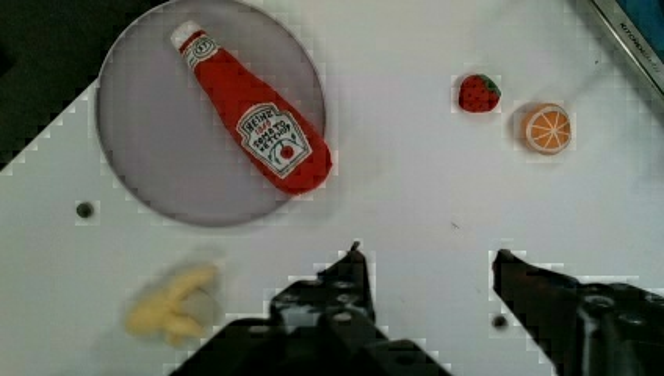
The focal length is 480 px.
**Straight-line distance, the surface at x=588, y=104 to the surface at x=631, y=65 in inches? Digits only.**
2.5

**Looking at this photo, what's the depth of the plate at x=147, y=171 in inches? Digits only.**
20.1

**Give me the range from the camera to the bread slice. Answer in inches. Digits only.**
can't see any bread slice

